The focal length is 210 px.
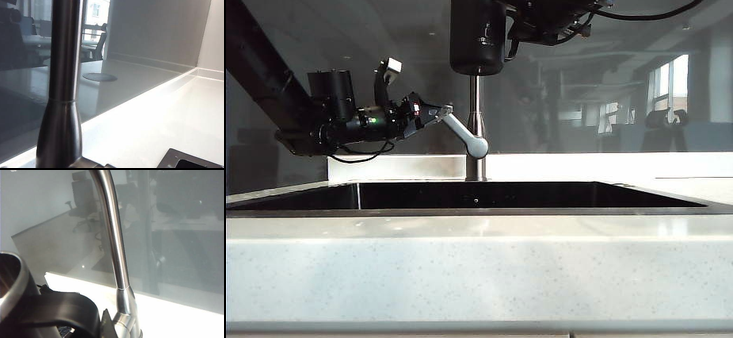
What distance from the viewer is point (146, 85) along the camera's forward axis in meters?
0.601

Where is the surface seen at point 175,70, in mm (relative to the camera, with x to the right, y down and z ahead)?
(240, -52, 818)

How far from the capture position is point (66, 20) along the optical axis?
163mm

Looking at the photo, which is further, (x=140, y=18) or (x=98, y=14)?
(x=140, y=18)

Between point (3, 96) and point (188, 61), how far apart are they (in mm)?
891

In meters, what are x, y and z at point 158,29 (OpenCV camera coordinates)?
(0.125, -0.146, 0.586)

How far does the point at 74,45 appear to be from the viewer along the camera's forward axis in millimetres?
168

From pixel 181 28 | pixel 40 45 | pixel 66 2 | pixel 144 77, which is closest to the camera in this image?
pixel 66 2

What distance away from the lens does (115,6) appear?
383mm

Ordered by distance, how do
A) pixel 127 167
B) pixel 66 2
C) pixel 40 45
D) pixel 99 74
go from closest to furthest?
pixel 66 2, pixel 40 45, pixel 127 167, pixel 99 74

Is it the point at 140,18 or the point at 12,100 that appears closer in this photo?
the point at 12,100

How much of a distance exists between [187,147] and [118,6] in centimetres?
30.4

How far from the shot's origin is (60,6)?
16.1 centimetres

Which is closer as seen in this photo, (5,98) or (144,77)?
(5,98)

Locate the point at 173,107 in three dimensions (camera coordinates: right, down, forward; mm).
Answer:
(197, 74, 690)

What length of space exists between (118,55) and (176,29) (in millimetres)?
377

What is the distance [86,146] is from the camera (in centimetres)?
36.4

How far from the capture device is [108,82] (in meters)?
0.421

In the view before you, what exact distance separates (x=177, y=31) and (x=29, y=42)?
60.1cm

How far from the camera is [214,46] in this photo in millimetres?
1128

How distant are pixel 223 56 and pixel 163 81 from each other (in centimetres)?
58.0

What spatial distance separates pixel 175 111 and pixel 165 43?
209 mm

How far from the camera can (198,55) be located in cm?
115.7
